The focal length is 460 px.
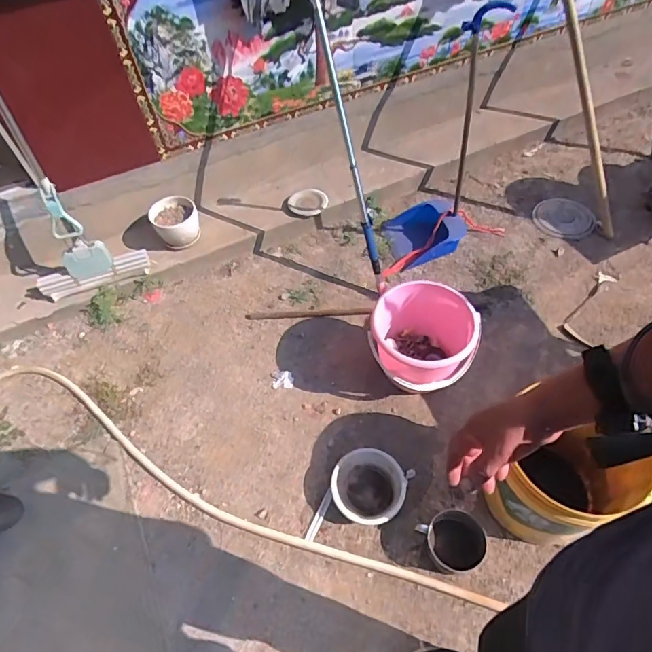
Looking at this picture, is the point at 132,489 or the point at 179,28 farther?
the point at 179,28

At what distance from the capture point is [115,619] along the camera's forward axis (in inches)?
43.11

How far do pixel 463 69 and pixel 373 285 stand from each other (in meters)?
0.97

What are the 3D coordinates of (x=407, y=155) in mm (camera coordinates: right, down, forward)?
(406, -848, 2260)

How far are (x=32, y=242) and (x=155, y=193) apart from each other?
0.47m

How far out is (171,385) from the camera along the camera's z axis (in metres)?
1.48

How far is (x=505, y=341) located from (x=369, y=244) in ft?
1.89

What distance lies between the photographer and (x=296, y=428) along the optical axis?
1.36 metres

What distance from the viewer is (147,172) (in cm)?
172.2

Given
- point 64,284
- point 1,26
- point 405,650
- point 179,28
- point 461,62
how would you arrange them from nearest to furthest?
point 405,650
point 1,26
point 179,28
point 64,284
point 461,62

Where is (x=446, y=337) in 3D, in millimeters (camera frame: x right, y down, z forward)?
(370, 36, 1397)

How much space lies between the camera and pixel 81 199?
165.6 cm

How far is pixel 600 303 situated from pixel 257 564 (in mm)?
1304

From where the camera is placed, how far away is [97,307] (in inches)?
64.87

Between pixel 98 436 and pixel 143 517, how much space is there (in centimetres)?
30.3

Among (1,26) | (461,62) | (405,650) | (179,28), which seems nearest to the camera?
(405,650)

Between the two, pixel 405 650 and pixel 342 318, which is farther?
pixel 342 318

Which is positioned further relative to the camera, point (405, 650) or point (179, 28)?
point (179, 28)

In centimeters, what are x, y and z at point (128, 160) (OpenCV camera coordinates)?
(-71.9, -60.1, 165.4)

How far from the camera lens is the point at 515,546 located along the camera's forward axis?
3.734 feet

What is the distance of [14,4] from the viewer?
1161 mm

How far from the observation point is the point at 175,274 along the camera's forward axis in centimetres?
173.5

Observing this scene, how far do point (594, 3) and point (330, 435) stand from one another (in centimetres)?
163.4
